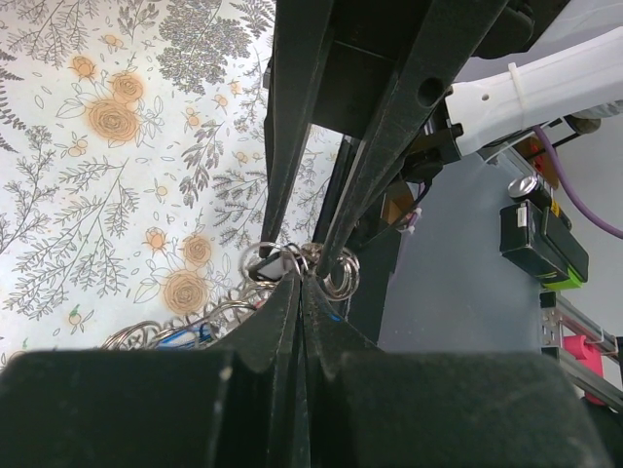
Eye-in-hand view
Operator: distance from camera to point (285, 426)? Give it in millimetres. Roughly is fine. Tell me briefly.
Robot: Close to 61 mm.
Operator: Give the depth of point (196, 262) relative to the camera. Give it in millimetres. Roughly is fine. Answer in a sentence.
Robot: That's 357 mm.
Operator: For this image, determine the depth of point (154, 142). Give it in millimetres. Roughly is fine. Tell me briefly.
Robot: About 366 mm.
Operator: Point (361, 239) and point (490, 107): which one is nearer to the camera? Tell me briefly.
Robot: Point (490, 107), by the look of it.
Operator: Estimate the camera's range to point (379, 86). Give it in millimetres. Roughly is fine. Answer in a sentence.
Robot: It's about 147 mm away.
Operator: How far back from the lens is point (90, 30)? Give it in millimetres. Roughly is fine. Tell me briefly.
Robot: 360 mm or so.
